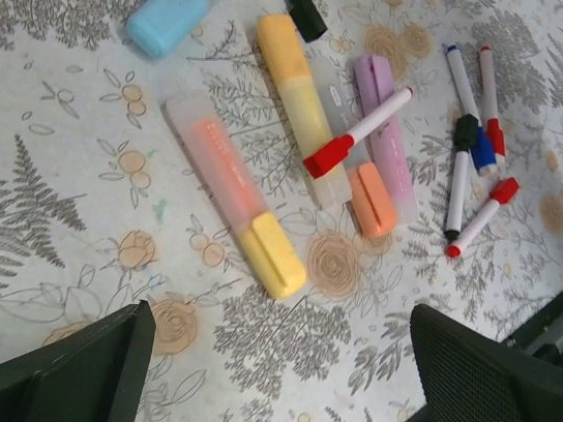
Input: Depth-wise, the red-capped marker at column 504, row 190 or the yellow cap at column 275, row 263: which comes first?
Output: yellow cap
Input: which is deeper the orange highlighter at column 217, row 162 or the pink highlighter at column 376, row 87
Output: pink highlighter
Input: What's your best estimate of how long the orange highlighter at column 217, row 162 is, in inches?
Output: 4.7
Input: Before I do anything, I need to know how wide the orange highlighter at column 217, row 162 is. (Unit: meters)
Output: 0.022
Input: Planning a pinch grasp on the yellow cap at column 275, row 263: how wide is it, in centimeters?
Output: 2.3
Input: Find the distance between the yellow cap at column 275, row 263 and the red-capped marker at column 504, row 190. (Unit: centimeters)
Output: 22.9
